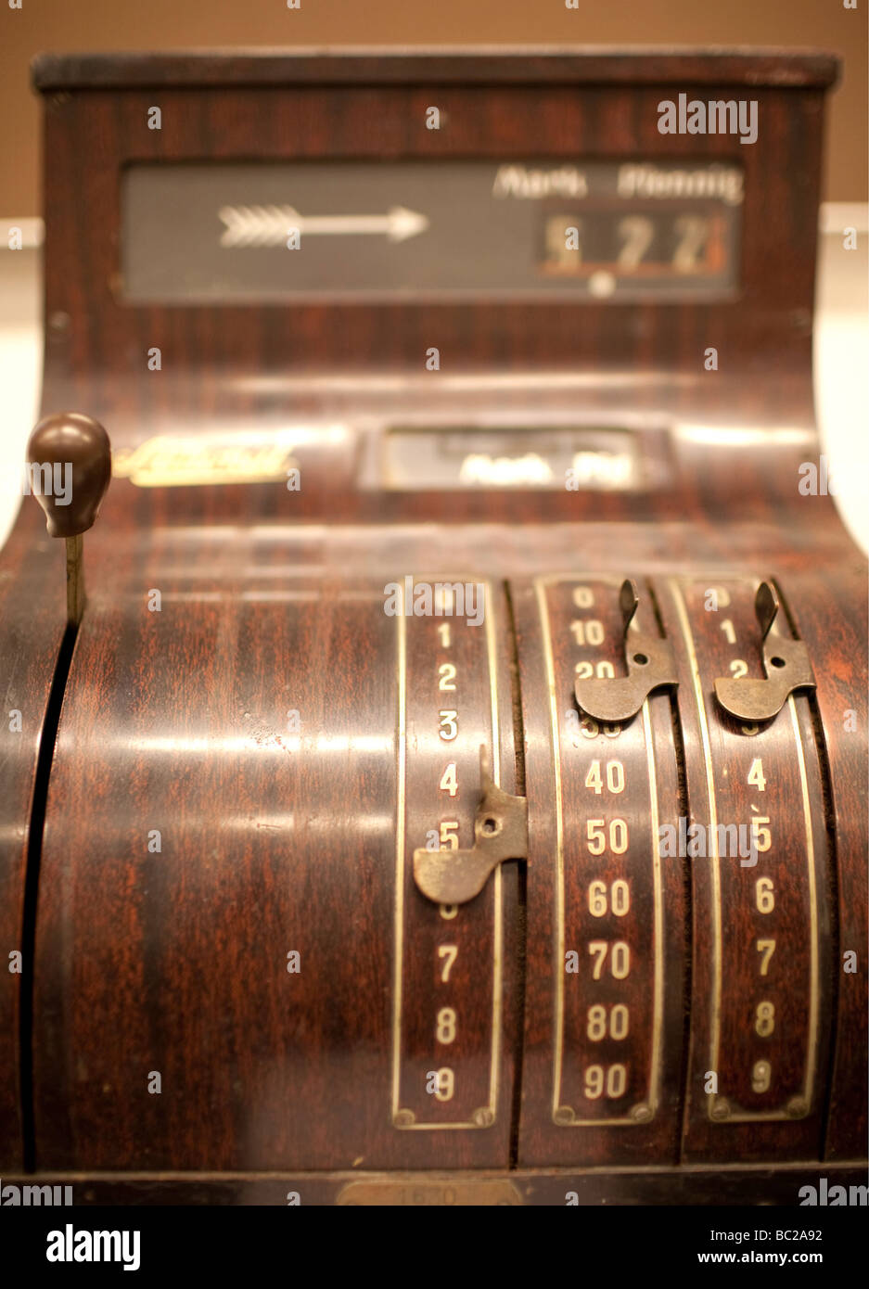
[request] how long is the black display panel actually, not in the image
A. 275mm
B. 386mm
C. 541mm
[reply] A. 275mm
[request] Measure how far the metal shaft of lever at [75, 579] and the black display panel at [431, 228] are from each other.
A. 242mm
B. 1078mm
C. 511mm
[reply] A. 242mm
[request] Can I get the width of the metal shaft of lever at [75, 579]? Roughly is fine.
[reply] 7mm.
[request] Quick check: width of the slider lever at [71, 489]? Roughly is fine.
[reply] 26mm.
